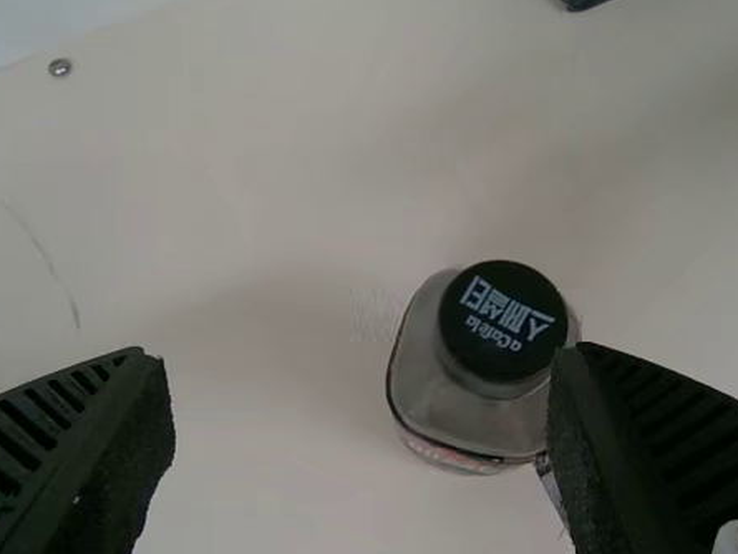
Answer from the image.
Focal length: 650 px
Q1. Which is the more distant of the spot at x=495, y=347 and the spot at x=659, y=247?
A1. the spot at x=659, y=247

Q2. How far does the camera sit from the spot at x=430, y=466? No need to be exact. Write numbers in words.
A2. thirty-three centimetres

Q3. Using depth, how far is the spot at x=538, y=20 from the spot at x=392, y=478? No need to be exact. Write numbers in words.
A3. thirty-one centimetres

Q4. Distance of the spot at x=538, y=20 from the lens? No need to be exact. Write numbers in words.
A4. forty-three centimetres

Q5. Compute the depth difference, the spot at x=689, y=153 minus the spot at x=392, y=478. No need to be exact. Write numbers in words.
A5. six centimetres

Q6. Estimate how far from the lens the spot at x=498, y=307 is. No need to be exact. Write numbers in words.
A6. nineteen centimetres

